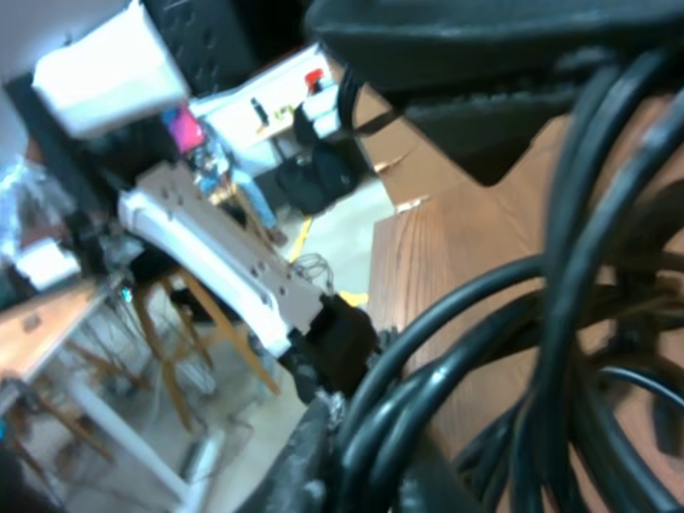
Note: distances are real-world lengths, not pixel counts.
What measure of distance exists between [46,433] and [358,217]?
2.28 meters

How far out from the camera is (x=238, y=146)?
3.84m

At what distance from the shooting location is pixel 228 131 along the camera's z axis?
380.1 centimetres

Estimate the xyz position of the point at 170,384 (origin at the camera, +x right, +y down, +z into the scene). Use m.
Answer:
(-0.792, 0.592, 2.210)

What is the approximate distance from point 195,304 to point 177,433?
1.965 ft

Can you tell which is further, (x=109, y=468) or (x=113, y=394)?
(x=113, y=394)

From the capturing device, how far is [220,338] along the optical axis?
227.7cm

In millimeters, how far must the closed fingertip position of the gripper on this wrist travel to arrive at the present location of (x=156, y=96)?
274

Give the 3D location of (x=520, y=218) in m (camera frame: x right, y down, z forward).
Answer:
(0.287, -0.061, 0.721)

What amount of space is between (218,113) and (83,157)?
11.813 ft

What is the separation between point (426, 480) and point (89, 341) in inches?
148.60

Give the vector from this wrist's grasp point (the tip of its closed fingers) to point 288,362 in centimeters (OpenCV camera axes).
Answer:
(-5.4, 6.1, 32.7)

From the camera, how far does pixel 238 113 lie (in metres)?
3.74

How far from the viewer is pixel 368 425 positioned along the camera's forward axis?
0.255ft

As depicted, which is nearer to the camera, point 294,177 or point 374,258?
point 374,258

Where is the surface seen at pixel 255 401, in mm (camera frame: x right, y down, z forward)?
(-394, 669, 2180)

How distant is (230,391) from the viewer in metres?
2.34

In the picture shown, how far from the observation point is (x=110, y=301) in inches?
67.06

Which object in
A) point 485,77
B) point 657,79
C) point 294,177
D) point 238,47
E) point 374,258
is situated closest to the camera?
point 657,79

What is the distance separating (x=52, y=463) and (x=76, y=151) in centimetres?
276.8

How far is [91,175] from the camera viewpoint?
395mm

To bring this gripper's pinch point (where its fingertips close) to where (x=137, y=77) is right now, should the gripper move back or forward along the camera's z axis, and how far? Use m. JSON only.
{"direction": "forward", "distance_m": 0.199}

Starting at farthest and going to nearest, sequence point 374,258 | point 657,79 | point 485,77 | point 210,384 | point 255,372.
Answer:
point 210,384 > point 255,372 > point 374,258 > point 485,77 > point 657,79

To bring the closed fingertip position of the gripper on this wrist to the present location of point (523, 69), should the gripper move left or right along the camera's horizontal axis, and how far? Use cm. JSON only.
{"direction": "right", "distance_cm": 2.4}

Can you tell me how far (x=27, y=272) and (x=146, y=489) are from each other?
101.7 cm

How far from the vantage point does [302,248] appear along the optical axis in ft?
11.33

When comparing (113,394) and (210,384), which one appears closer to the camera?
(210,384)
